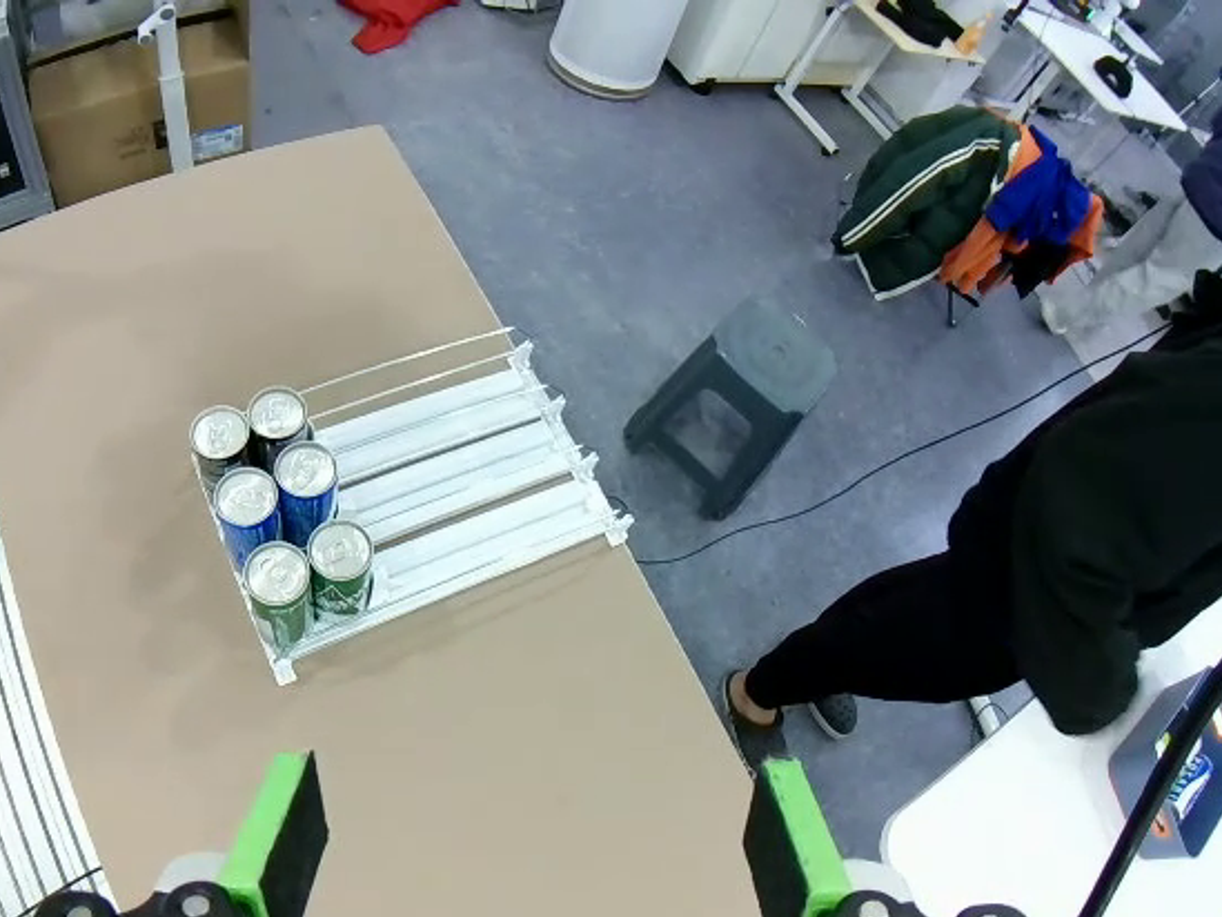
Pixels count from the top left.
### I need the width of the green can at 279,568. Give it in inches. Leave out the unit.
1.9

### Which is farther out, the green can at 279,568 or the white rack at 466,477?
white rack

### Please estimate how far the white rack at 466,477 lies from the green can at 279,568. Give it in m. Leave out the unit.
0.267

